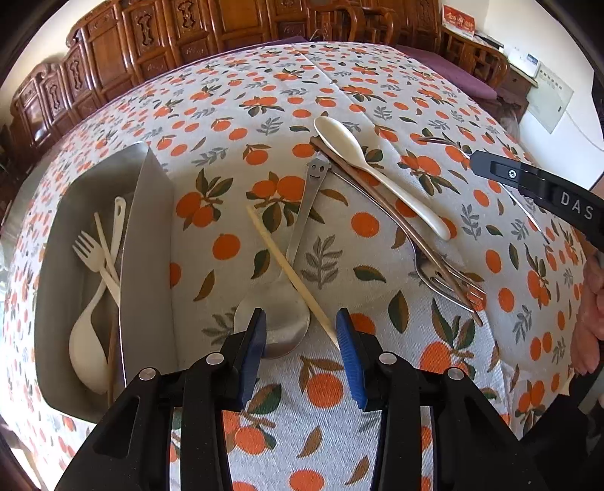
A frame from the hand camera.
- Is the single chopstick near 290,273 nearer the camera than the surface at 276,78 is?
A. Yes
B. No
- A. Yes
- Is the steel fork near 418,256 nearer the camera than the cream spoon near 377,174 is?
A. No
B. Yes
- B. Yes
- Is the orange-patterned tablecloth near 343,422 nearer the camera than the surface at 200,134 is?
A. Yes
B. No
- A. Yes
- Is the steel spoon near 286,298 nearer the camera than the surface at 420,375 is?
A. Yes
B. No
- B. No
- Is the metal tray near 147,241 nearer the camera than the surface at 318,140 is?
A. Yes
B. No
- A. Yes
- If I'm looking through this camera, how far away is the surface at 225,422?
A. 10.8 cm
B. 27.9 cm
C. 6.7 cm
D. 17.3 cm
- A. 10.8 cm
